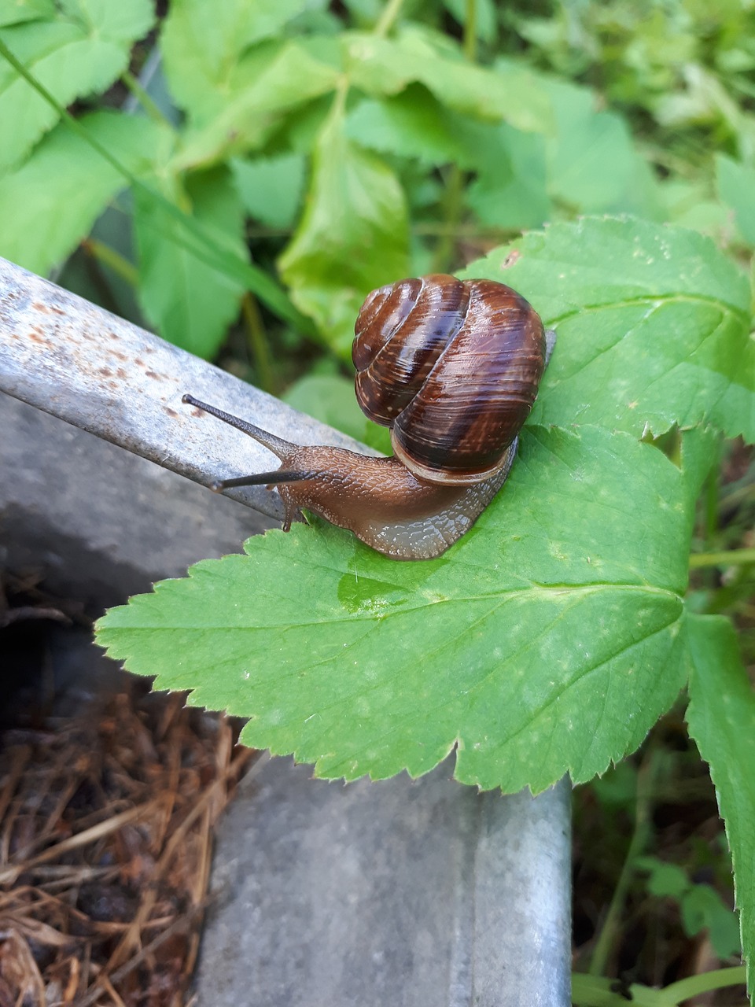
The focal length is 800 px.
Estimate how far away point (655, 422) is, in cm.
8.3
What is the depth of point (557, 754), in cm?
7.2
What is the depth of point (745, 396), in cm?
8.7
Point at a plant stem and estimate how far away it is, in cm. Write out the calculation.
Pixel: (629, 860)
Opposite edges: (597, 975), (657, 749)
Span in the image = √((657 − 597)² + (975 − 749)²) = 234 px
True span ≈ 3.0 cm
Distance = focal length × true span / span in the image = 800 × 3.0 / 234 = 10.3 cm
